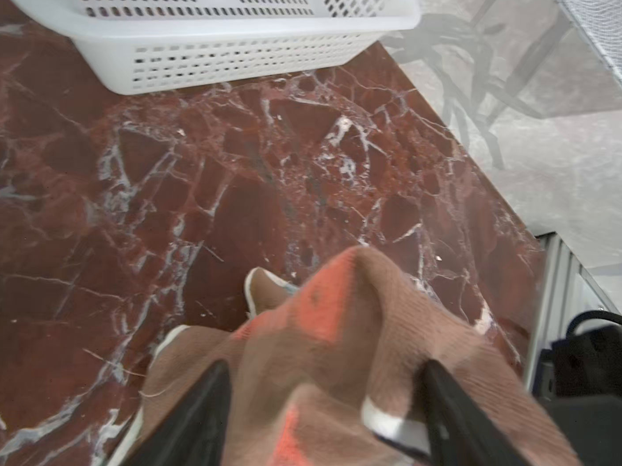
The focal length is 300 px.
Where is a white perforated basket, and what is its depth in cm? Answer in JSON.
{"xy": [253, 25], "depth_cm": 20.8}
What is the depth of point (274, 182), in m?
0.30
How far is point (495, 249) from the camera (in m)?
0.44
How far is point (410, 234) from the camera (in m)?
0.37
